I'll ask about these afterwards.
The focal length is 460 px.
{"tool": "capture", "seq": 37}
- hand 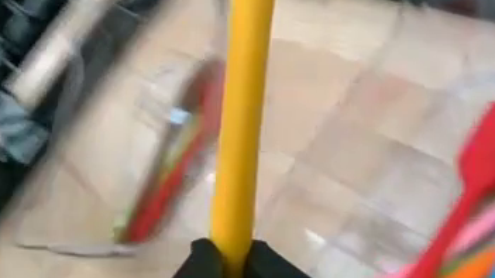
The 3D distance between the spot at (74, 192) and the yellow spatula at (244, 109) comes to 443 millimeters.
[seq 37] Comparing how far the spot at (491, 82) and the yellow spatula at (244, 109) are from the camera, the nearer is the yellow spatula at (244, 109).
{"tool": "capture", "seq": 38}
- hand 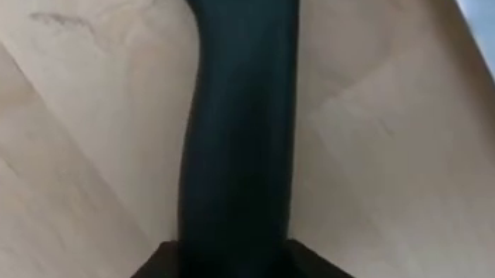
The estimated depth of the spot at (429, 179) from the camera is 86 millimeters.
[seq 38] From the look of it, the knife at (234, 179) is 82 millimeters from the camera.
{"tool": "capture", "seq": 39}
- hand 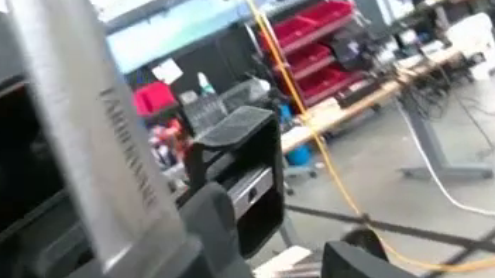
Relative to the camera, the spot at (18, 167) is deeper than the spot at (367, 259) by 25 millimeters.
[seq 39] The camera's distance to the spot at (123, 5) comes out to 4244 millimeters.
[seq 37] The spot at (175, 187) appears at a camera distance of 412 millimeters.
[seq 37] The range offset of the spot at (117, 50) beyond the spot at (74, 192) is 75 millimeters.
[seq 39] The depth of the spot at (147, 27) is 4353 millimeters.
